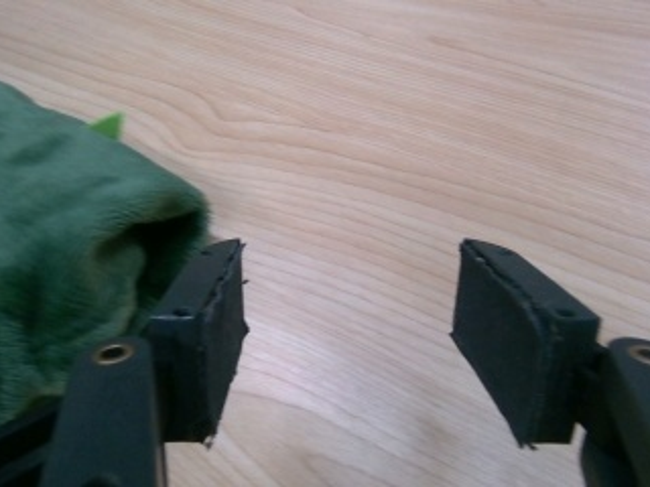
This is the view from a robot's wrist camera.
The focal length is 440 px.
Query: Say which is nearer to the lens: the spot at x=37, y=242 or the spot at x=612, y=445. Tell me briefly.
Result: The spot at x=612, y=445, I think.
Query: Say the depth of the spot at x=328, y=404. Answer in a sentence.
Result: I'd estimate 14.1 centimetres.
Query: The spot at x=380, y=104 vs the spot at x=336, y=272, which is nearer the lens? Answer in a sentence.
Result: Pretty sure it's the spot at x=336, y=272.
